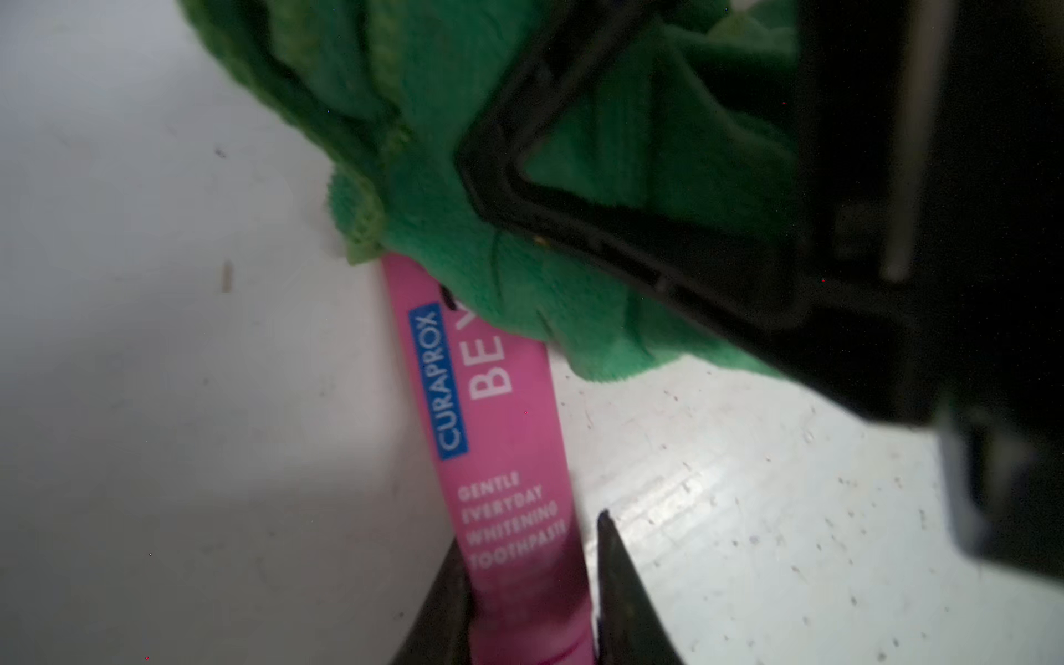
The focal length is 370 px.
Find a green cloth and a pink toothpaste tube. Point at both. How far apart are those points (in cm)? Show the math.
Green cloth: at (378, 75), depth ≈ 6.2 cm
Pink toothpaste tube: at (478, 370), depth ≈ 8.6 cm
Difference across the image ≈ 5.1 cm
Depth difference = 8.6 - 6.2 = 2.4 cm
Straight-line distance = sqrt(difference across the image^2 + depth difference^2) = sqrt(5.1^2 + 2.4^2) = 5.6 cm
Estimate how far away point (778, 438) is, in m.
0.113
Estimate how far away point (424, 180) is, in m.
0.071
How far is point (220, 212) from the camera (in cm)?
9.4
